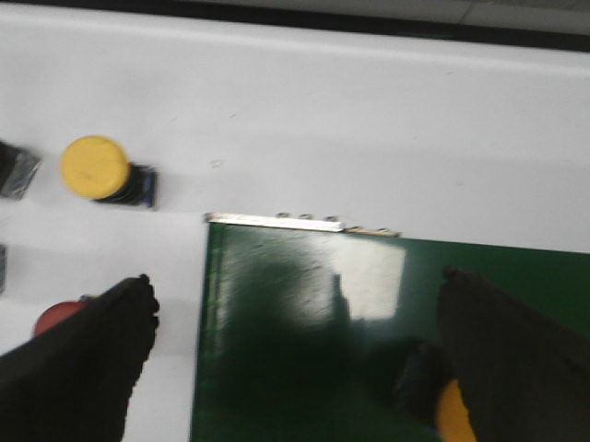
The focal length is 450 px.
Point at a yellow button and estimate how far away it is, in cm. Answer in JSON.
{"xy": [95, 163], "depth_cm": 25.5}
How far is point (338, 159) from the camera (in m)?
0.337
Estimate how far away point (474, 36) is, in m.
0.362
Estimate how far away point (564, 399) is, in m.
0.069
